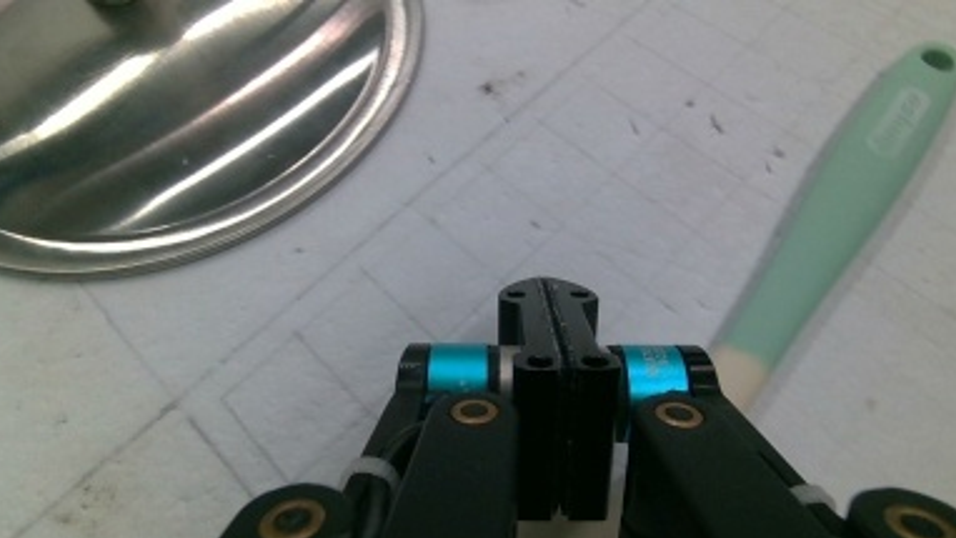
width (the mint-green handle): 0.7 in.
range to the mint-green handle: 5.2 in.
